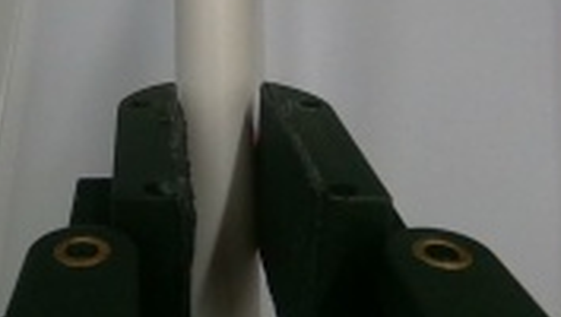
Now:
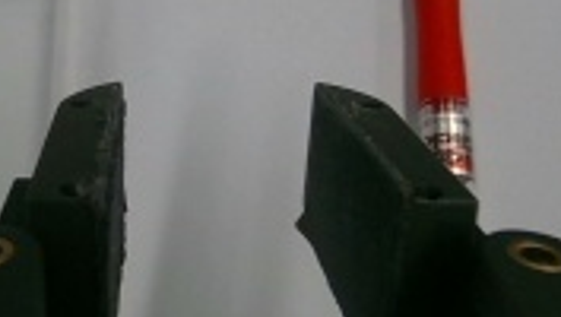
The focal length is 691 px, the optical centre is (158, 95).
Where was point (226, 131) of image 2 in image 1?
[411, 107]
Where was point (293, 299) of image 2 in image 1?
hidden
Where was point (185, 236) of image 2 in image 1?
hidden
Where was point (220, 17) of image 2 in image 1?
[401, 2]
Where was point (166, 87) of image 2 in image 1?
[353, 65]
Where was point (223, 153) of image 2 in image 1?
[409, 127]
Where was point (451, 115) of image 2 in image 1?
out of view
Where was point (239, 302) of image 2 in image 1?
hidden
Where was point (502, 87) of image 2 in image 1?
out of view
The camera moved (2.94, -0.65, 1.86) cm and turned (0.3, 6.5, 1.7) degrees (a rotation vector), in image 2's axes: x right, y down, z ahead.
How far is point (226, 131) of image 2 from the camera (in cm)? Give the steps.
In image 1: (411, 107)
Lens distortion: small
Without the rotation = (411, 107) rotated by (-0.3, -6.5, -1.7) degrees = (326, 104)
Shift in x = 326 - 226 = 100 px
Pixels from centre = 326 - 158 = 168 px
Depth = (focal length * move right - pixels from centre * move ahead) / shift = (691 * 2.94 - 168 * 1.86) / 100 = (2031.54 - 312.48) / 100 = 1719.06 / 100 = 17.2 cm
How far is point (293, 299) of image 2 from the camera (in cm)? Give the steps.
In image 1: hidden, so can't triangulate
Depth by eye ≈ 15.4 cm
